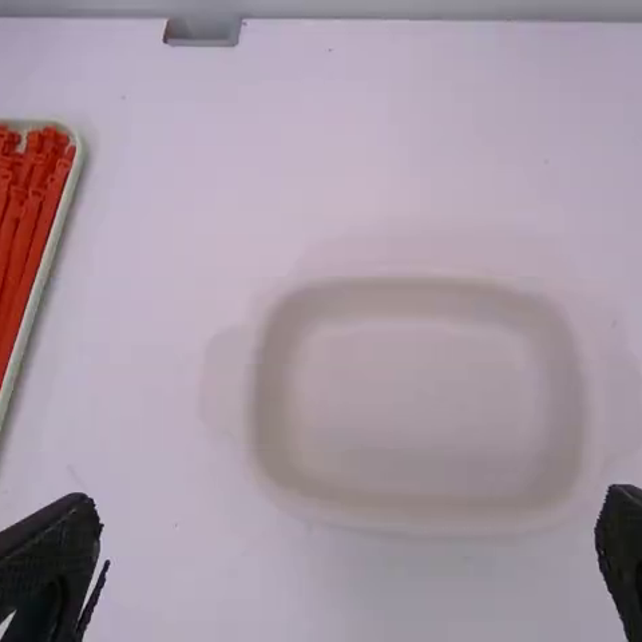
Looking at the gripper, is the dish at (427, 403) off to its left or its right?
right
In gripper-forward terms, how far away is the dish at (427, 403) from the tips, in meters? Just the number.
0.20
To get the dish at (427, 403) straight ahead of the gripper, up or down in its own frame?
down
